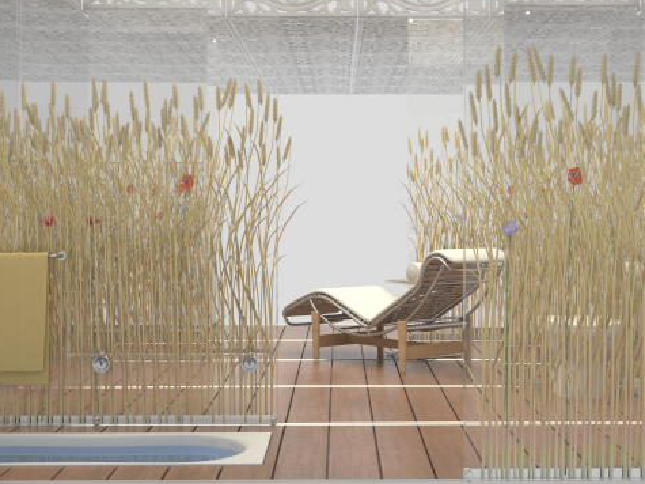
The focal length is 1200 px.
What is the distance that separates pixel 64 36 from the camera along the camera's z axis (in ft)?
19.6

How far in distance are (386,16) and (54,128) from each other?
5.56 meters

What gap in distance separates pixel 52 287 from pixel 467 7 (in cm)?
259

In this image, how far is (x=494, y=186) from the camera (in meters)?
4.73

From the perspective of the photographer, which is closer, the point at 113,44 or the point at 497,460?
the point at 497,460

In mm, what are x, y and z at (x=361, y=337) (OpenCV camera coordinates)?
(283, 684, 8640)

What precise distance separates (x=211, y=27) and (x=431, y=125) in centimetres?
400

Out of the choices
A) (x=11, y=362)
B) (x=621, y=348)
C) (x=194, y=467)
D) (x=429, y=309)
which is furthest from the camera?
(x=429, y=309)

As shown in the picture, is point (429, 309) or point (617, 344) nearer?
point (617, 344)

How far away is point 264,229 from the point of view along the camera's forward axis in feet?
19.7

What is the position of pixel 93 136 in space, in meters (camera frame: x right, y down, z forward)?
(-1.14, -0.52, 5.99)

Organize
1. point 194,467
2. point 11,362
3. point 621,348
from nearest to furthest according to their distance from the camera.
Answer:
1. point 621,348
2. point 194,467
3. point 11,362

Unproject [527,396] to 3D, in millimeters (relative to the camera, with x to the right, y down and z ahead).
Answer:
(810, 608, 4748)

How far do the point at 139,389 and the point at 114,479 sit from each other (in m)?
1.18

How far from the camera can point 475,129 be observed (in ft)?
15.5

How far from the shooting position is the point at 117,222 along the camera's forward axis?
6004 mm

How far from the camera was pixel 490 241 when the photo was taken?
473cm

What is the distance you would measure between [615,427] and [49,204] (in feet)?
9.69

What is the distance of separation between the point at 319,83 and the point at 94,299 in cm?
1113

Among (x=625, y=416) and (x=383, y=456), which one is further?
(x=383, y=456)

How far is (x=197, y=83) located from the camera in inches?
235

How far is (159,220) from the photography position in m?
6.00

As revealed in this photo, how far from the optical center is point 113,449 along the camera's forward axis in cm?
568
